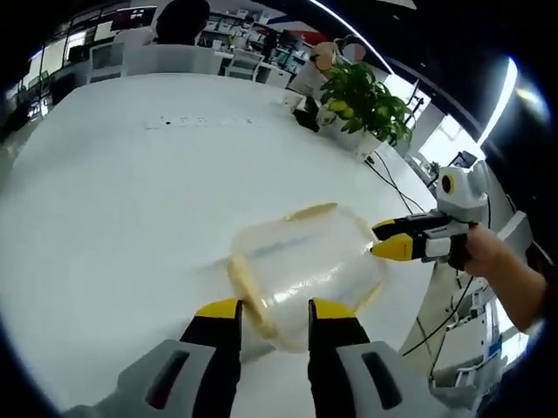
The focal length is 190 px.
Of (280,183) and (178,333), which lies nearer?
(178,333)

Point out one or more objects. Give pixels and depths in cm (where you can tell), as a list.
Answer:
- white table (131, 200): 18.2 cm
- clear plastic food container (301, 266)
- yellow latches (248, 292): 11.9 cm

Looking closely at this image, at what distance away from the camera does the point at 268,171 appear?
1.076 ft

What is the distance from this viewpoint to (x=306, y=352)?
0.162 metres

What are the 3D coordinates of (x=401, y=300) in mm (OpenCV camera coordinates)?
(245, 166, 270)

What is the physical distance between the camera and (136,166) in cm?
21.3

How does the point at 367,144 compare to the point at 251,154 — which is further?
the point at 367,144

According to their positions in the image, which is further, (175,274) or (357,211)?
(357,211)

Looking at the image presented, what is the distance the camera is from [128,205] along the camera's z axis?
0.177 m

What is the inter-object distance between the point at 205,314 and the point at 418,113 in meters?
5.994

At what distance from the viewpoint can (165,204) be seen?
203 millimetres

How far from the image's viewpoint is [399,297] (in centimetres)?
27.4

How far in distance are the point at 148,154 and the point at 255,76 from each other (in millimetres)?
3072

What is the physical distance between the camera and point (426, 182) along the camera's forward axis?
2.568 meters

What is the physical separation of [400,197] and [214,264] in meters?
0.705

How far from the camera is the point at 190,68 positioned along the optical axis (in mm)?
1644

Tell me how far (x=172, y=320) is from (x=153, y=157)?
0.239 m

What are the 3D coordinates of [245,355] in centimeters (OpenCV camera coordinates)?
(-3.0, 13.7, 14.0)
